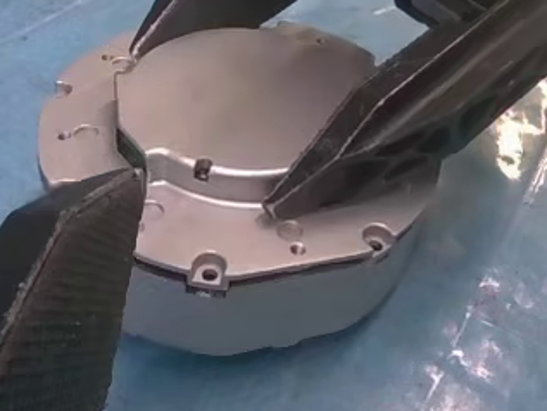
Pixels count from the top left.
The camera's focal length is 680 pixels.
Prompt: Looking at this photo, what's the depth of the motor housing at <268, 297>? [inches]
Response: 5.2 in

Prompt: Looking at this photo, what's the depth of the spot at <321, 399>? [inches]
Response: 6.3 in

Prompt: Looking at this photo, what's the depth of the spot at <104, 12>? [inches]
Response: 9.8 in

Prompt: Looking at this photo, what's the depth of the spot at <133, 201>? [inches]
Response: 4.0 in

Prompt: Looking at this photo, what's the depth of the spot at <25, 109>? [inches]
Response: 8.3 in

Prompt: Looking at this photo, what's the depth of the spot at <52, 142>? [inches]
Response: 5.7 in

